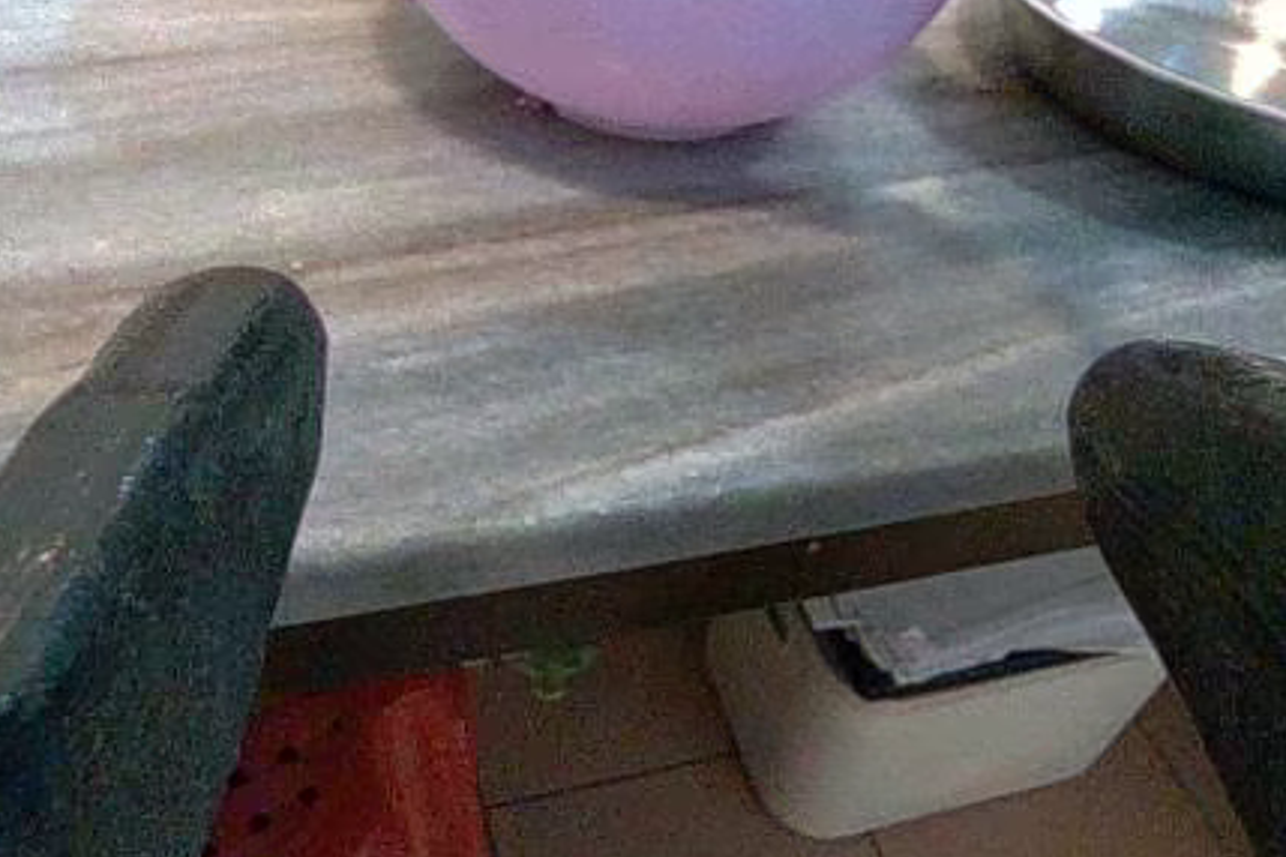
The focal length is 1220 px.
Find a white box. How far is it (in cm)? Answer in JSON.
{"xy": [837, 762], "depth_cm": 79.4}
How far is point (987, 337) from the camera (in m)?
0.221
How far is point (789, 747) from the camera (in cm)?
81.8
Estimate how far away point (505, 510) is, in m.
0.176
